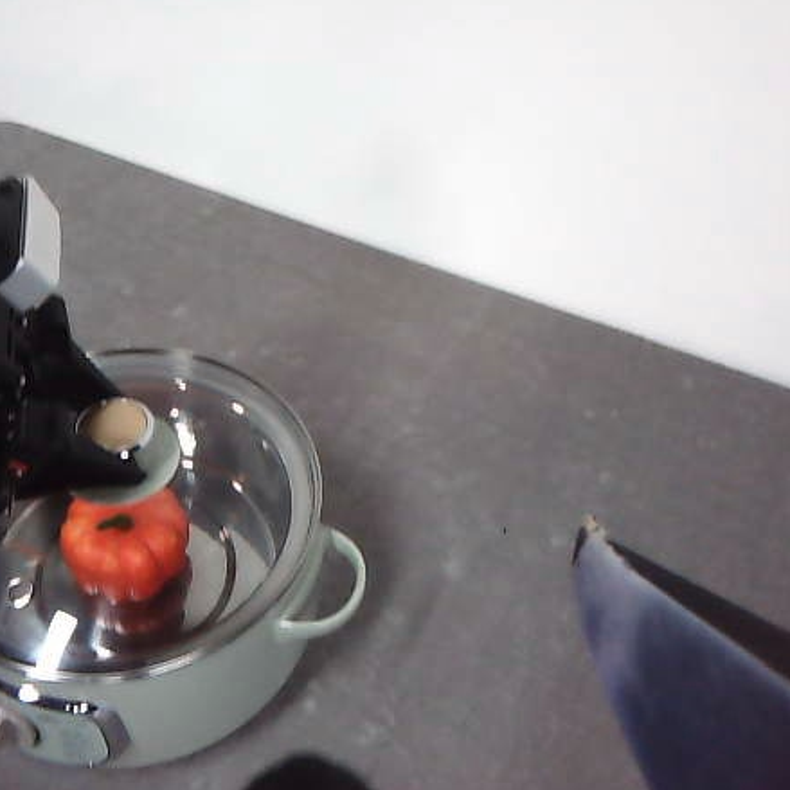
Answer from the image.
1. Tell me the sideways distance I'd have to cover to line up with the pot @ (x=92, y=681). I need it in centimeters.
Relative to the jaws, the side-to-side position of the pot is 9.8 centimeters left.
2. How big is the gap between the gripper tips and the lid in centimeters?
The Euclidean distance from the gripper fingertips to the lid is 43.2 centimeters.
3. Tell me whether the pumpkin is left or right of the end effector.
In this image, the pumpkin sits on the gripper's left.
